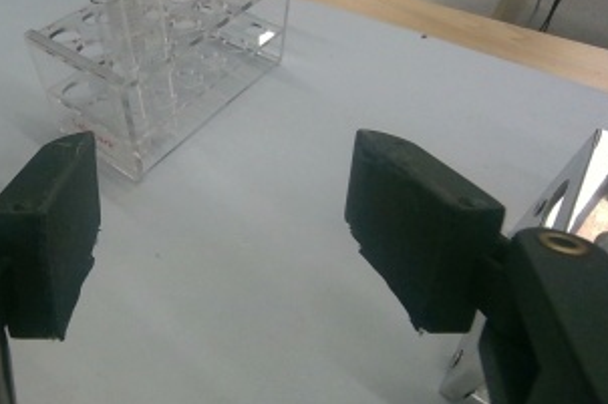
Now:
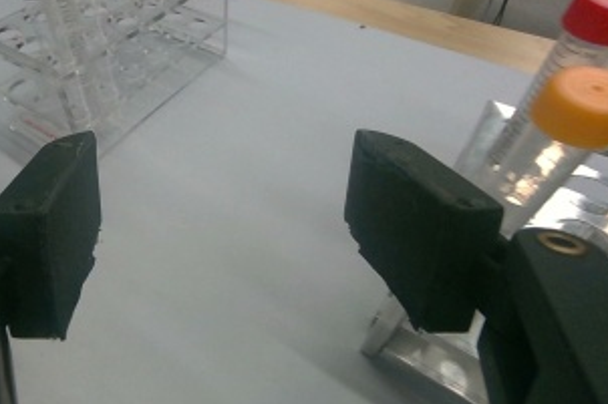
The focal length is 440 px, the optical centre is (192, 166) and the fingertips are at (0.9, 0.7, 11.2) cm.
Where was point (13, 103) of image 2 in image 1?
[65, 105]
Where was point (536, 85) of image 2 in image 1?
out of view
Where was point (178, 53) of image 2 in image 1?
[235, 59]
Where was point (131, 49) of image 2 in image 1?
[188, 54]
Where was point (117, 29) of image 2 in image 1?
[180, 34]
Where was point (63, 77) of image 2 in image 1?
[126, 84]
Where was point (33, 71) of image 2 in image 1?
[94, 76]
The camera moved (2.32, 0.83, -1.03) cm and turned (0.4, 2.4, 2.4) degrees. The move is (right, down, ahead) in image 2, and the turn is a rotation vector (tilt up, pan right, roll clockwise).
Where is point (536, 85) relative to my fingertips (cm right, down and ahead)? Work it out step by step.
Match in image 1: out of view, so can't triangulate
Depth: about 15.8 cm
Right of the camera: about 12.5 cm
Down from the camera: about -3.0 cm
Offset = (right, down, depth) - fingertips = (12.5, -3.0, 15.8) - (0.9, 0.7, 11.2) = (11.6, -3.7, 4.6) cm
Between the fingers? no
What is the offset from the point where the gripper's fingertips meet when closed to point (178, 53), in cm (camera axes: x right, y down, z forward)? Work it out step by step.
Match in image 1: (235, 59)
Lens distortion: small
Corrected for the turn = (235, 59) rotated by (-0.4, -2.4, -2.4) degrees = (212, 61)
Shift in x = 212 - 178 = 34 px
Pixels from centre = 212 - 192 = 20 px
Depth = (focal length * move right - pixels from centre * move ahead) / shift = (440 * 2.32 - 20 * (-1.03)) / 34 = (1020.8 - (-20.6)) / 34 = 1041.4 / 34 = 30.6 cm
Right of the camera = (x - centre x) * depth / focal length = (178 - 192) * 30.6 / 440 = -1.0 cm
Down from the camera = (y - centre y) * depth / focal length = (53 - 166) * 30.6 / 440 = -7.9 cm
Offset = (right, down, depth) - fingertips = (-1.0, -7.9, 30.6) - (0.9, 0.7, 11.2) = (-1.9, -8.6, 19.4) cm
Between the fingers? no
